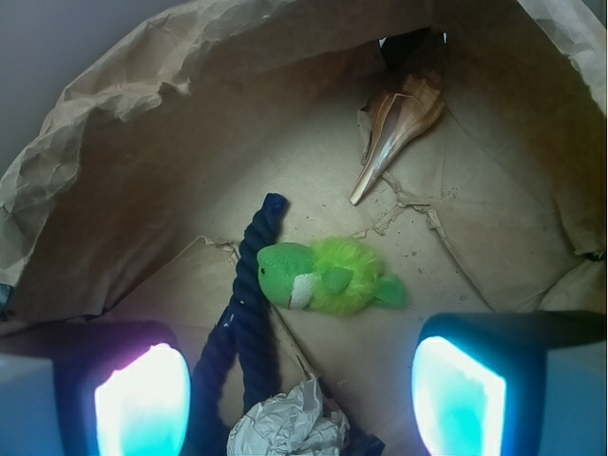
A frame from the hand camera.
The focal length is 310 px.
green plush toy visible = yes
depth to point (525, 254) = 171 mm
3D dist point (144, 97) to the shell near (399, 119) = 131 mm
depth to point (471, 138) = 184 mm
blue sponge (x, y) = no blue sponge in view
